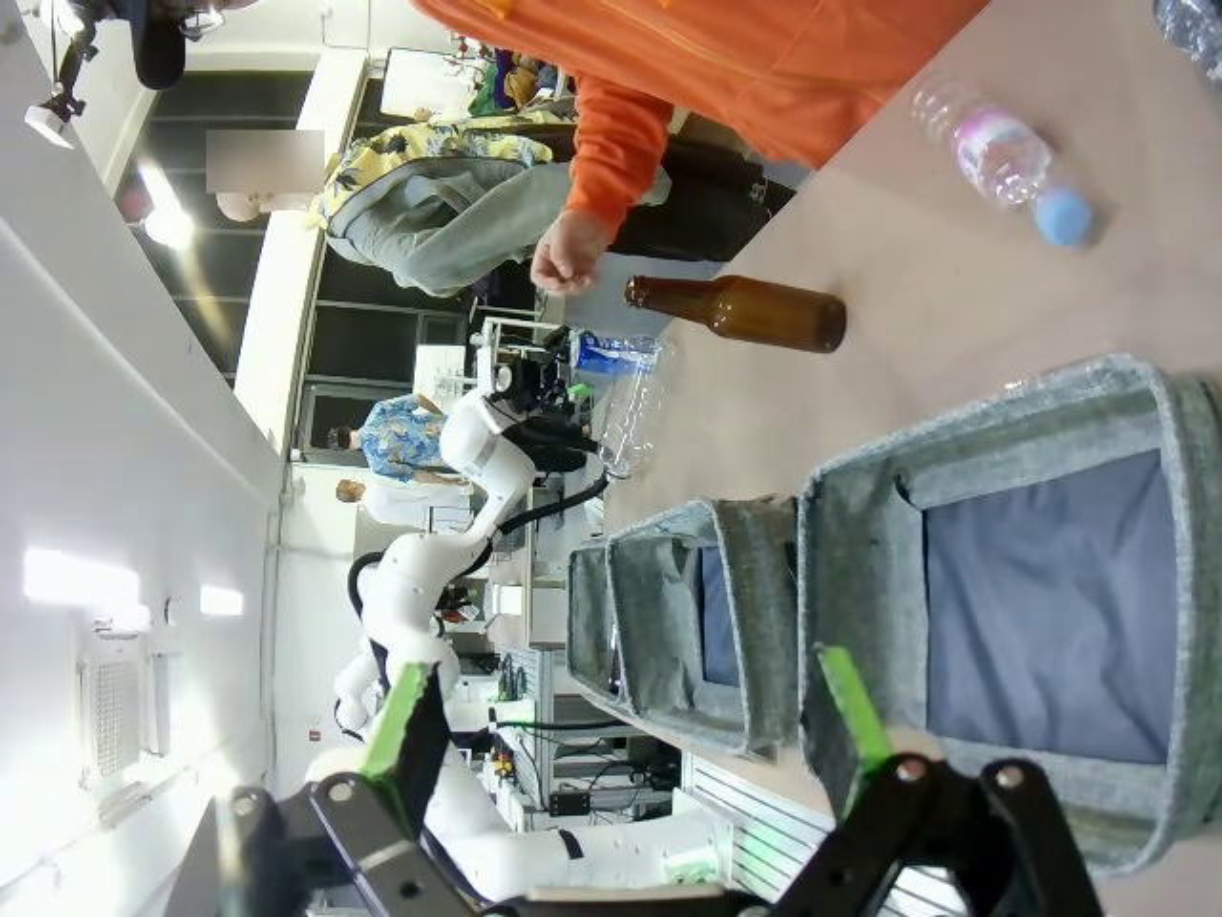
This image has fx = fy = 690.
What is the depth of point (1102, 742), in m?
0.28
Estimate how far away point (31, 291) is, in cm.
167.1
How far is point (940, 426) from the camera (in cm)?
35.0
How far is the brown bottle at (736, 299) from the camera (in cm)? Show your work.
Real size: about 5.0 cm
Endpoints: (730, 336), (741, 278)
Size in the image = sqrt((741 - 730)^2 + (336 - 278)^2) = 59 px
Depth = focal length * real size / size in the image = 690 * 5.0 / 59 = 58.5 cm
